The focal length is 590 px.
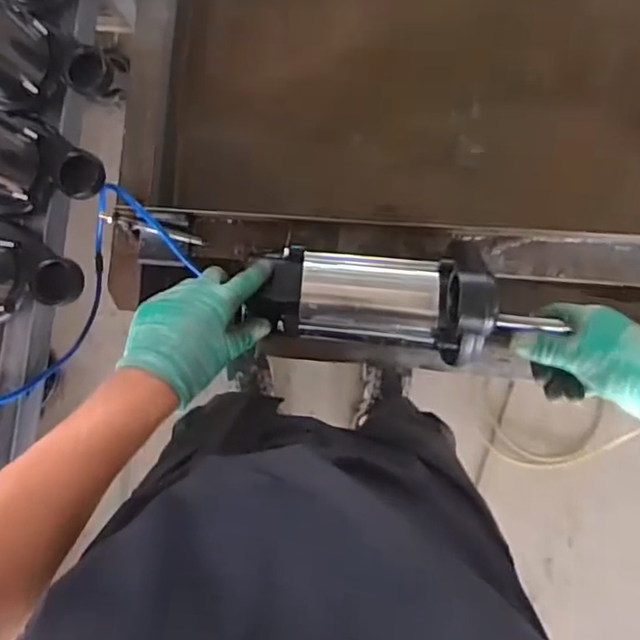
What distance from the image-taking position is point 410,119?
0.827m

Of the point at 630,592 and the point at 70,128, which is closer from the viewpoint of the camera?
the point at 70,128

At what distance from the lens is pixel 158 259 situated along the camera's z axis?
0.676m

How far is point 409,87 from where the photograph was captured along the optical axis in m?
0.810

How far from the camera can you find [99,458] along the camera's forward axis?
1.533ft

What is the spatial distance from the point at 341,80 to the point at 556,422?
991 mm

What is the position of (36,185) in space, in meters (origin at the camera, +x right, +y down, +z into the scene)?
(-0.330, -0.158, 0.634)

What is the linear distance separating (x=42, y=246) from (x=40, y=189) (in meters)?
0.068

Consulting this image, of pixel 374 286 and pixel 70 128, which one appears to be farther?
pixel 70 128

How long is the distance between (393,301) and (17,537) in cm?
37.0

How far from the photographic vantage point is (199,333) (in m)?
0.514

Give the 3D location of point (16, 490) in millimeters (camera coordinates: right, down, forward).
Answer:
(-223, 120, 432)

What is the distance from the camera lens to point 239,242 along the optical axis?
26.41 inches

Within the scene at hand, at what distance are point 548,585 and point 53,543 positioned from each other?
1.289 metres

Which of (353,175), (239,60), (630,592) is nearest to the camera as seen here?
(239,60)

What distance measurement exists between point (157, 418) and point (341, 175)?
48.3 cm

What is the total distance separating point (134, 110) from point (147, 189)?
0.095 m

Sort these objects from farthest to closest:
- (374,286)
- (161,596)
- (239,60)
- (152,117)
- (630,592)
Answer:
1. (630,592)
2. (239,60)
3. (152,117)
4. (374,286)
5. (161,596)

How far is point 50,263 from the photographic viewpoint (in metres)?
0.629

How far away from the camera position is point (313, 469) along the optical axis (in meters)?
0.450

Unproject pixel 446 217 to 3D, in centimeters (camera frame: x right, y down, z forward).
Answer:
(17.2, -15.4, 84.7)

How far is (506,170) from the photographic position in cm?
84.2
